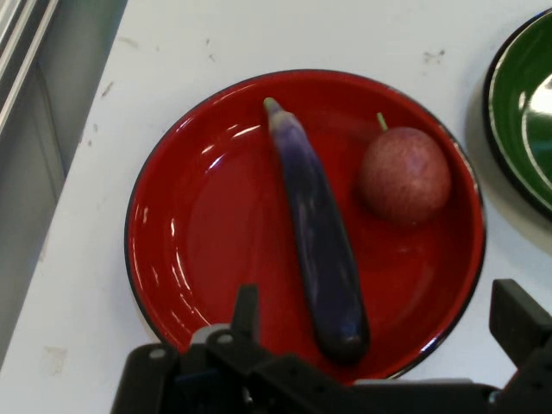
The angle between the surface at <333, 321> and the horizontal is 6°.
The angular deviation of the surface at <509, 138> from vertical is 43°.
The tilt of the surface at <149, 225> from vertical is 28°.
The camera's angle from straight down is 26°.
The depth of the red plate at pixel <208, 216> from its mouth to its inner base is 35 millimetres.
